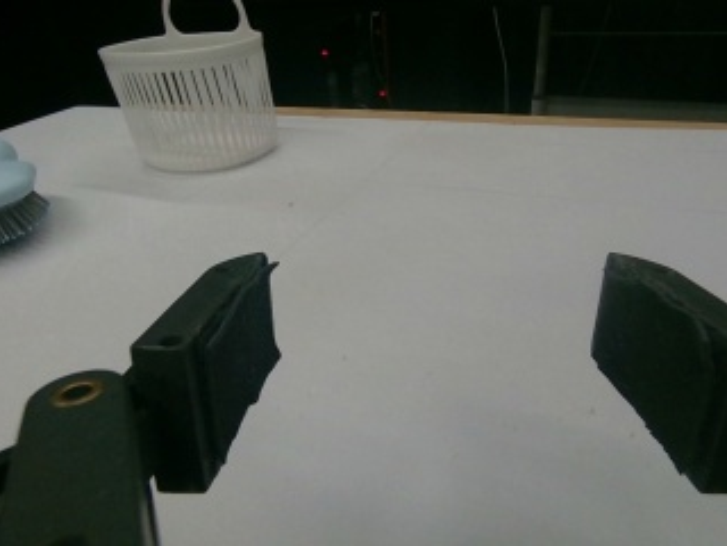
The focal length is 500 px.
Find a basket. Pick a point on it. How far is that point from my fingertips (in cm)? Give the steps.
Where the fingertips would meet: pixel (433, 301), depth ≈ 11.2 cm
Basket: pixel (189, 78), depth ≈ 36.1 cm
Ahead = object depth - fingertip depth = 36.1 - 11.2 = 24.9 cm
Right of the fingertips ≈ -15.9 cm
Down from the fingertips ≈ -14.9 cm
Total distance = √(ahead² + right² + down²) = √(24.9² + (-15.9)² + (-14.9)²) = 33.1 cm
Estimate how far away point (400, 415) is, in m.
0.181
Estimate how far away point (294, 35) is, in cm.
172.3
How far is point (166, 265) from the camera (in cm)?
28.5
